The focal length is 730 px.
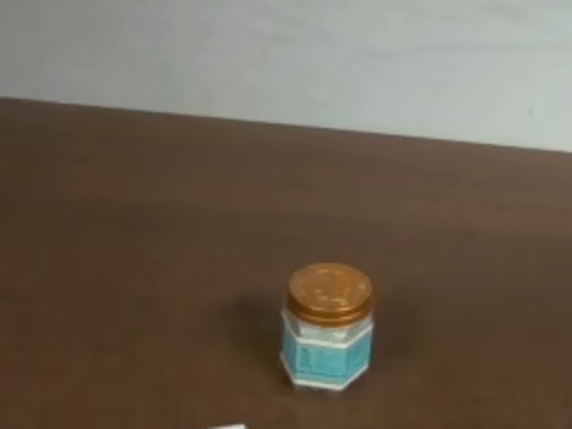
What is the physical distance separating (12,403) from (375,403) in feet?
0.54

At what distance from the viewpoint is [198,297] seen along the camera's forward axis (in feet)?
1.39

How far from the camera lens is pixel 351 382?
14.23 inches

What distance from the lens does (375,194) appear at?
1.756ft

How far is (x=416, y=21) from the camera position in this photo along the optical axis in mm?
583

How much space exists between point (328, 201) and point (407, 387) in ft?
0.64

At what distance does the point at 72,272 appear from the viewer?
1.450ft

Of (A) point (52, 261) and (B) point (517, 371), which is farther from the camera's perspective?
(A) point (52, 261)

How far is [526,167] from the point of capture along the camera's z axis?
589mm

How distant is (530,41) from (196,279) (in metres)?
0.34

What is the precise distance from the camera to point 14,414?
34.6 centimetres

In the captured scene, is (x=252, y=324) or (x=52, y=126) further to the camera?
(x=52, y=126)

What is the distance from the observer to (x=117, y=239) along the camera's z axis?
47.4cm

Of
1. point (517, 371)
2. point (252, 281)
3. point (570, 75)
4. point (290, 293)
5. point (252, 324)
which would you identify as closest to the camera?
point (290, 293)

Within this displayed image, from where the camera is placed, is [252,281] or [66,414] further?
[252,281]

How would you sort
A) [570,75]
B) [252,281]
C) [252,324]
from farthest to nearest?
1. [570,75]
2. [252,281]
3. [252,324]

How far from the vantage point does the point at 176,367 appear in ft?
1.23

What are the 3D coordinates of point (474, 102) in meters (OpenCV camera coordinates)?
(0.162, -0.096, 0.610)

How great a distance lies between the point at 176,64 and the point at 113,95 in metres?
0.06

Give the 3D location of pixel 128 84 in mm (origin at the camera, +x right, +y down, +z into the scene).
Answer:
(-127, -108, 642)

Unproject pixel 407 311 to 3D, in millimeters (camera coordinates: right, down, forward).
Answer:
(70, 55, 413)

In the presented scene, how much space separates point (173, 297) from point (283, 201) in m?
0.13
